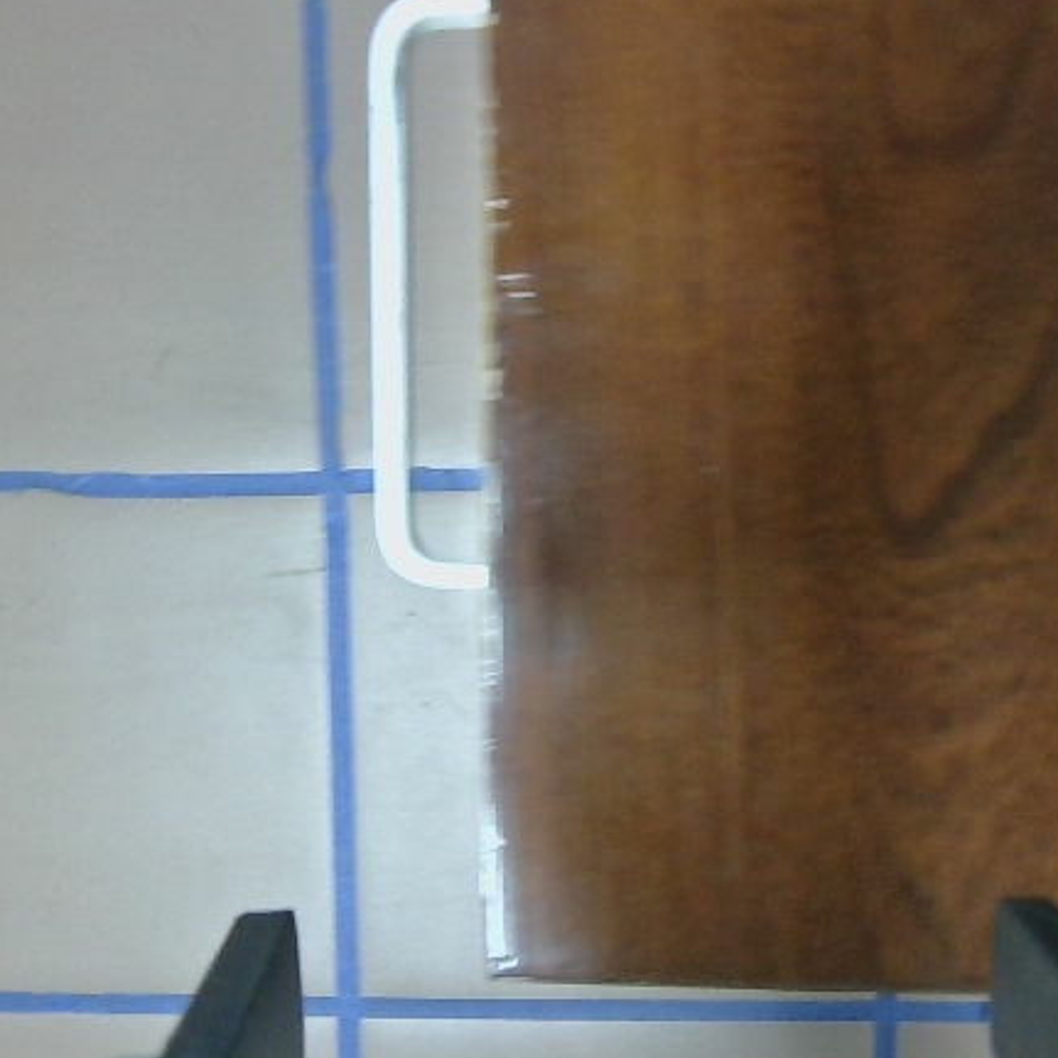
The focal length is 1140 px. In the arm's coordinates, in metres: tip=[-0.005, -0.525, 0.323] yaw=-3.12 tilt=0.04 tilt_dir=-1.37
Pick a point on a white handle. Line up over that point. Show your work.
White handle: pixel (447, 8)
Going straight down, the gripper lands at: (608, 721)
Offset right in the image ≈ -0.053 m
Offset up in the image ≈ 0.246 m
Image right, in the arm's axes = (cos(yaw), sin(yaw)) = (cos(-3.12), sin(-3.12)) = (-1.000, -0.022)
Image up, in the arm's axes = (-sin(yaw), cos(yaw)) = (0.022, -1.000)
Move = offset right · image right + offset up · image up = -0.053 · (-1.000, -0.022) + 0.246 · (0.022, -1.000) = (0.058, -0.245) m
New position = tip + move = (-0.005, -0.525) + (0.058, -0.245) = (0.053, -0.770) m
Distance to move = √(0.058² + (-0.245)²) = 0.252 m
Lined up already (within 0.02 m)? 0.252 ≥ 0.02, so no
